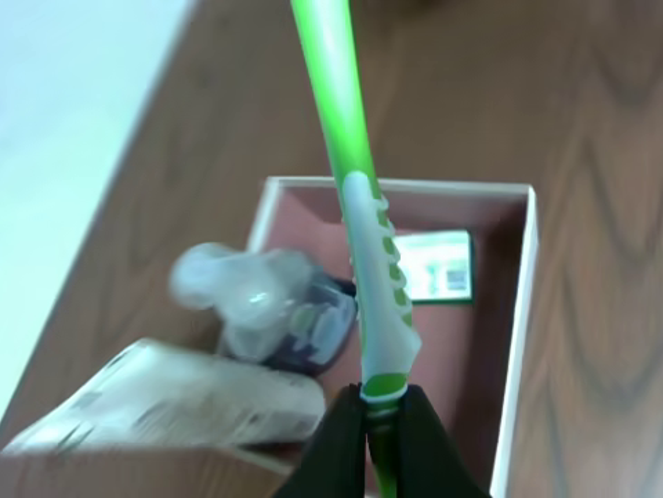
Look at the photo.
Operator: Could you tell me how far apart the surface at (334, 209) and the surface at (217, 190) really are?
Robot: around 8 in
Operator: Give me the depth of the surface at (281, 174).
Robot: around 19 in
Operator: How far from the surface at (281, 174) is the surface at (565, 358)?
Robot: around 13 in
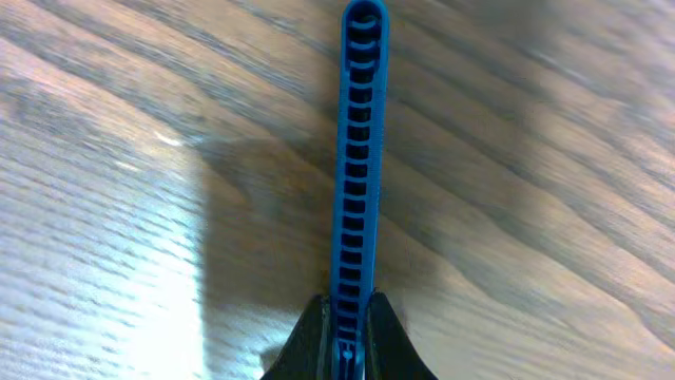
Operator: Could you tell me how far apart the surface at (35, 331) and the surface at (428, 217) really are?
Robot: around 5 in
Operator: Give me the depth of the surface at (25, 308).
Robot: around 4 in
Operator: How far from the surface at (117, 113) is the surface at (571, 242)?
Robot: around 6 in
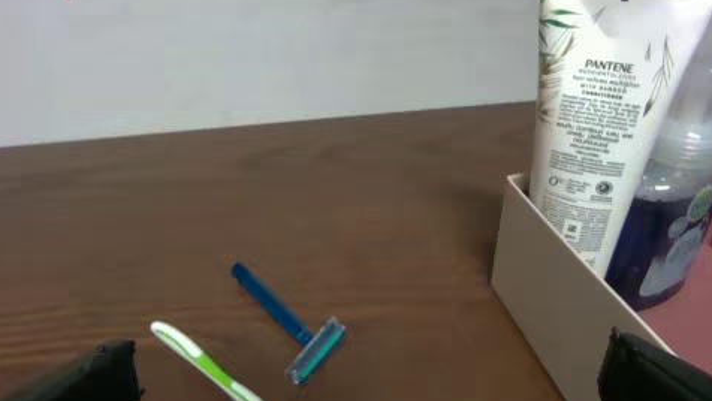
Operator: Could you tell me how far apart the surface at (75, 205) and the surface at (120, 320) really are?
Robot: around 7 in
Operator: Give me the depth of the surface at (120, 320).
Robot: around 13 in
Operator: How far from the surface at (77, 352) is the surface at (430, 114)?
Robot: around 18 in
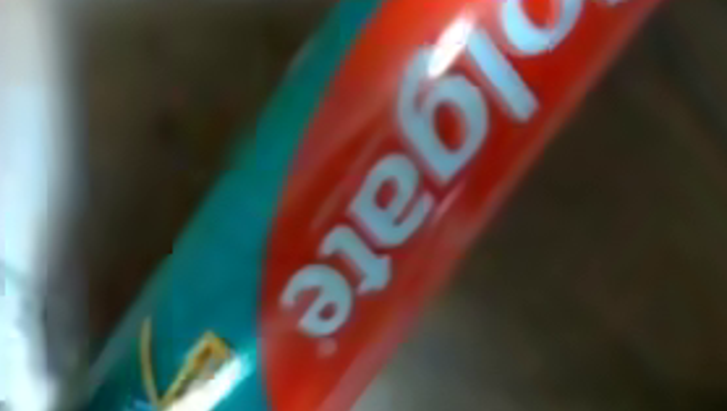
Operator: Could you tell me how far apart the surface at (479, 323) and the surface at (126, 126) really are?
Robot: around 2 in
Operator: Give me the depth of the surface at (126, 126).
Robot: around 4 in
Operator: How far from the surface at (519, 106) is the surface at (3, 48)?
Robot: around 2 in
